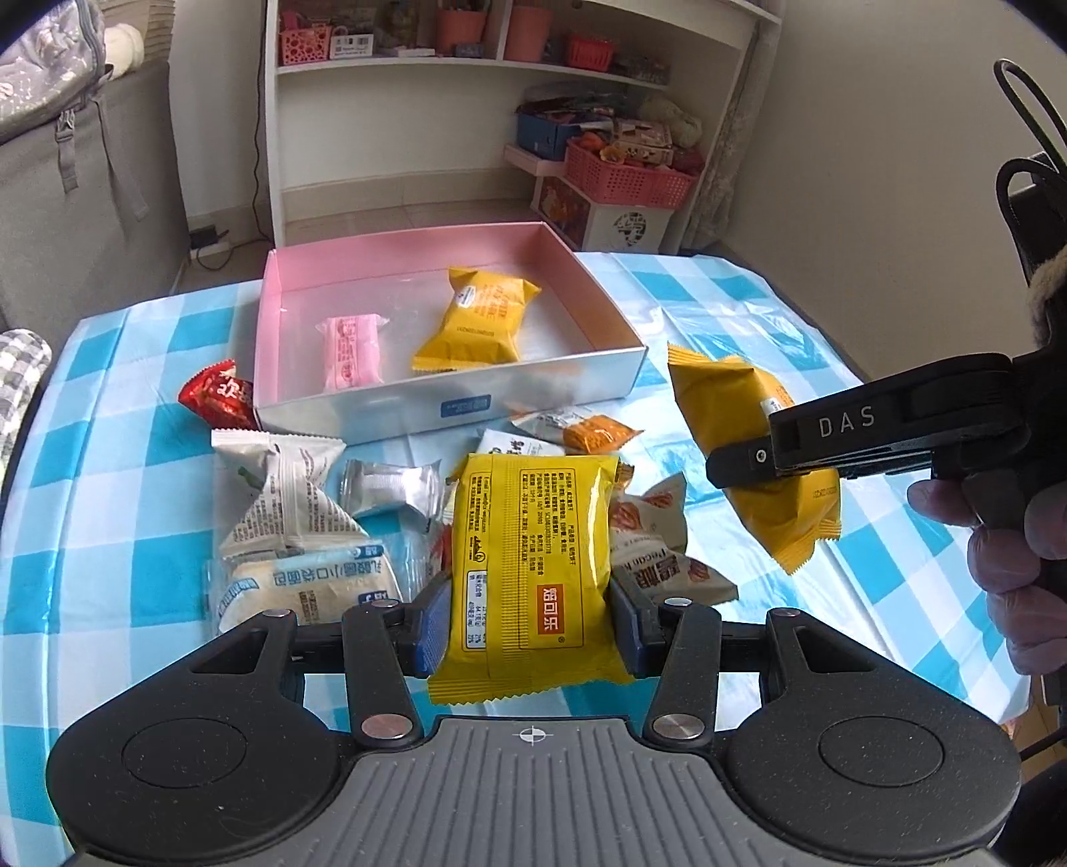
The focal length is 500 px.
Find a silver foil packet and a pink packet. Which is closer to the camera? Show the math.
Silver foil packet: at (372, 489), depth: about 26.3 cm
Pink packet: at (350, 347), depth: about 30.8 cm
Depths: 26.3 < 30.8
Answer: silver foil packet
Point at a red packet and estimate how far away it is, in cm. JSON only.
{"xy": [217, 395], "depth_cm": 26.0}
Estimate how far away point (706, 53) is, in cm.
85.1
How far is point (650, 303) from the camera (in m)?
0.455
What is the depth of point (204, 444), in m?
0.274
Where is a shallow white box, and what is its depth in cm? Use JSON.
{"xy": [561, 341], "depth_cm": 38.7}
